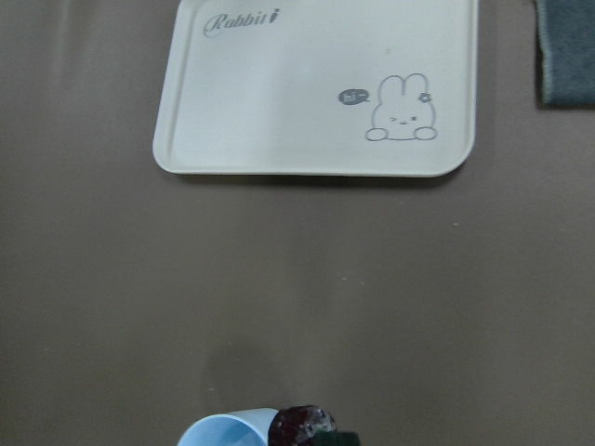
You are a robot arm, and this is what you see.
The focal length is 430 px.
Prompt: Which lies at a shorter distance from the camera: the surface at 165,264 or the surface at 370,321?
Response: surface at 370,321

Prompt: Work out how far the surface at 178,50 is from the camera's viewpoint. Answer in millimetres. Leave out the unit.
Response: 472

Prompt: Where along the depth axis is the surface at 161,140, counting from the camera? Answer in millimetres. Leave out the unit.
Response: 447

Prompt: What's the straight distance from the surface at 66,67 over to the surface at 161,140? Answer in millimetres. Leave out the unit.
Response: 194

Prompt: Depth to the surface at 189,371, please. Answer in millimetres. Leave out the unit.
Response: 387

